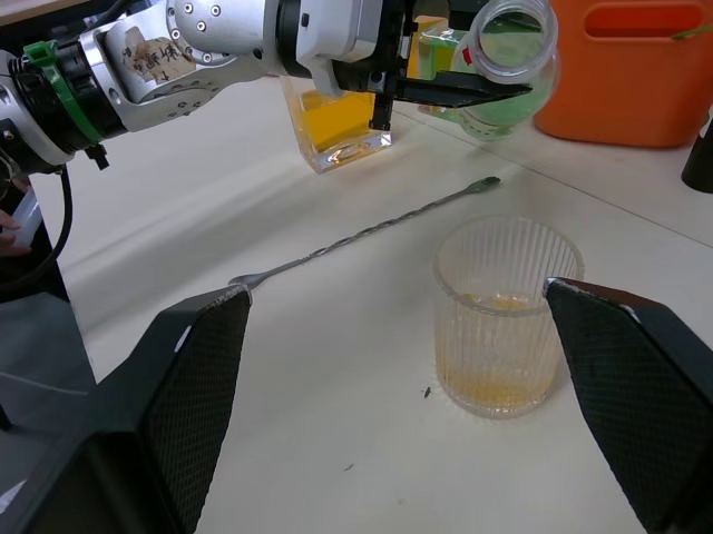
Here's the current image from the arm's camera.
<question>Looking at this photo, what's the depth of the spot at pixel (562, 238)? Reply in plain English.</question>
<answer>Roughly 0.211 metres.</answer>
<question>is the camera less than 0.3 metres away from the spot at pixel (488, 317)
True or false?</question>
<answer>true</answer>
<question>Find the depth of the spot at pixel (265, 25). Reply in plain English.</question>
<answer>That's 0.239 metres.</answer>
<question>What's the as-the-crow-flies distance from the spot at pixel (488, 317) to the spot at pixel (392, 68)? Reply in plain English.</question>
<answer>0.149 metres or so.</answer>
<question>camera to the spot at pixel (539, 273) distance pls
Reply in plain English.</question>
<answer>I'd say 0.223 metres.</answer>
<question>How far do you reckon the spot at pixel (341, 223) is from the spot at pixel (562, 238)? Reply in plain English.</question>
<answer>roughly 0.207 metres</answer>
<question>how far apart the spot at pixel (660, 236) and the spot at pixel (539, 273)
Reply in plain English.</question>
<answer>It's about 0.168 metres.</answer>
